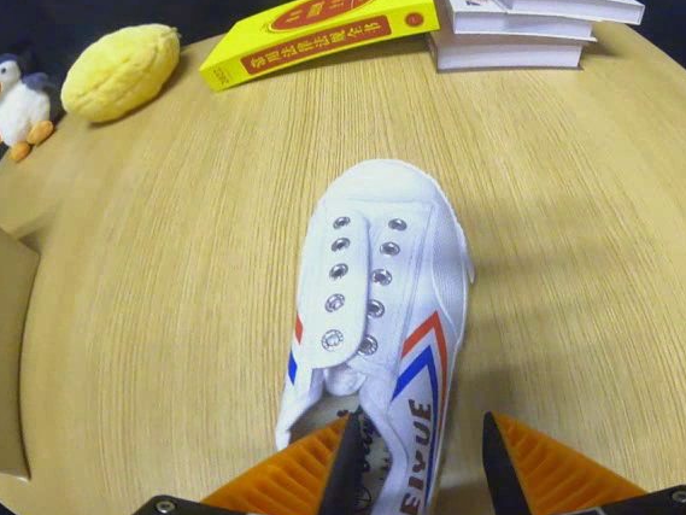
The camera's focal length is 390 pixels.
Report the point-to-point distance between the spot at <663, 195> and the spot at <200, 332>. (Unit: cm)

34.1 centimetres.

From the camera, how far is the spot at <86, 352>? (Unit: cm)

25.5 centimetres.

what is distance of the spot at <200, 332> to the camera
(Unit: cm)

24.2 centimetres.

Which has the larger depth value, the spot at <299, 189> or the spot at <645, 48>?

The spot at <645, 48>.

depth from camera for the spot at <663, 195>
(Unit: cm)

21.5 centimetres.

